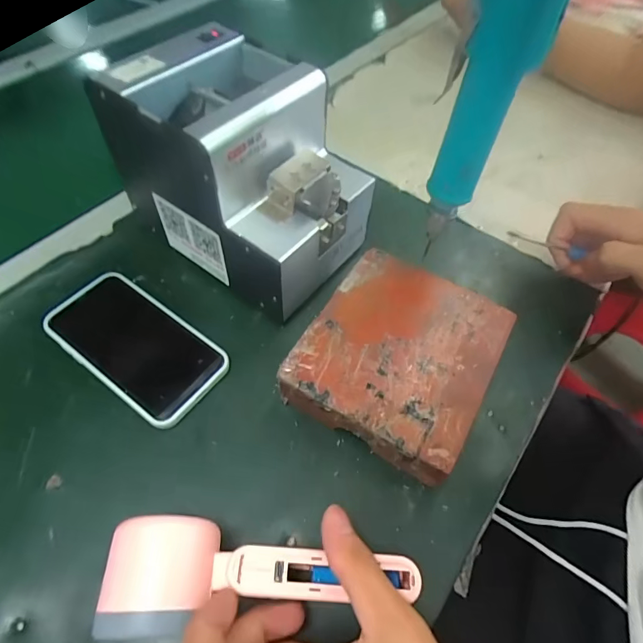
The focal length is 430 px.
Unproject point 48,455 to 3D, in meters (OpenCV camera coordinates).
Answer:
(-0.189, 0.093, 0.296)

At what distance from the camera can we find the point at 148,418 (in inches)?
12.02

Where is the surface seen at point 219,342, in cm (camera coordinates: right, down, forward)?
(-8.2, 1.7, 34.2)

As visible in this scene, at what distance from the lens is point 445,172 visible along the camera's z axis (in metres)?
0.31

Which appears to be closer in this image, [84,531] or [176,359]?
[84,531]

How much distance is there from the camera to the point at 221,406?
0.32 meters

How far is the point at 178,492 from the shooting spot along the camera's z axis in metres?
0.29

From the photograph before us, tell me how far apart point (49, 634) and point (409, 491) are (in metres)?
0.23

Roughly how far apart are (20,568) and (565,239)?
1.498ft

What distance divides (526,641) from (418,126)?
0.72 metres

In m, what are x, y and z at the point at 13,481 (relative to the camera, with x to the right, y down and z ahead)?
(-0.207, 0.107, 0.287)

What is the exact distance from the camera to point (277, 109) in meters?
0.29

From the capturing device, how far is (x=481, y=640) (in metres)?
0.40

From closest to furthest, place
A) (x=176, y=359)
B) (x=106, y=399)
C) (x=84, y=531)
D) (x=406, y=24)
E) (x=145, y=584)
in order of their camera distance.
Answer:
(x=145, y=584)
(x=84, y=531)
(x=106, y=399)
(x=176, y=359)
(x=406, y=24)

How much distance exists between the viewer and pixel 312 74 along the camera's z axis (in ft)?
1.02

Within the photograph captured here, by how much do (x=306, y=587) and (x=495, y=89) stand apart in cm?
30.4

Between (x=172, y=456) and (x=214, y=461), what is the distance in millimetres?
30

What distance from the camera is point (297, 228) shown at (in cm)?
31.6

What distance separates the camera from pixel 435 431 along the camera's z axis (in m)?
0.28

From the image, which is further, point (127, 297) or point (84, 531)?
point (127, 297)

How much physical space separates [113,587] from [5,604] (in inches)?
3.70

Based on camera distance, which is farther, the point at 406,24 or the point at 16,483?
the point at 406,24

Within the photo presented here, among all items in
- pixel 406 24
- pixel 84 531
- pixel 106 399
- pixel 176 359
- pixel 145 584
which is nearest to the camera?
pixel 145 584
